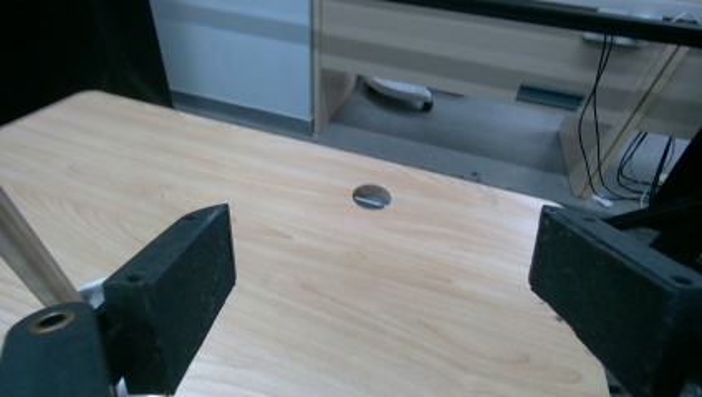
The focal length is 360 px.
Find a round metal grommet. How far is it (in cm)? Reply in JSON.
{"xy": [371, 196], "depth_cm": 46.6}
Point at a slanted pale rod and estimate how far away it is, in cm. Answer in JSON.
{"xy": [28, 252], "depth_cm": 20.9}
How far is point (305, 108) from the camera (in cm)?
164.1
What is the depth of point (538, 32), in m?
1.20
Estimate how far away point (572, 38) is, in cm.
118.0
